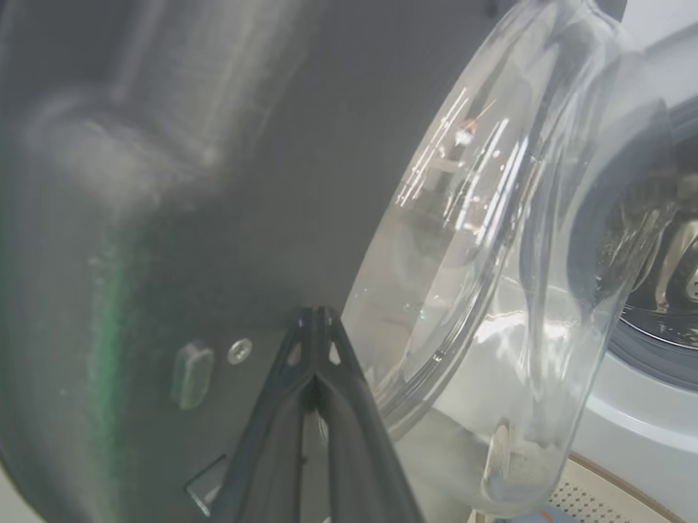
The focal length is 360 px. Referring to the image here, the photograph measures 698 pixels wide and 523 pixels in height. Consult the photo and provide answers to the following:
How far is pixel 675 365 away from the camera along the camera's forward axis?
426mm

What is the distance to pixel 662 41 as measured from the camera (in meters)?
0.309

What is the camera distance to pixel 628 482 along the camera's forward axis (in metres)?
0.483

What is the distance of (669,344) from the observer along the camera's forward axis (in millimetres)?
425

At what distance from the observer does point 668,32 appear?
11.99 inches

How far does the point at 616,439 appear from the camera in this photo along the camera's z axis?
1.560 feet

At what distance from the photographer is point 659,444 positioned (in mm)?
448

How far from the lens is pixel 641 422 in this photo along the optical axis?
0.451m

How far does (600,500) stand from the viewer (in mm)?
502
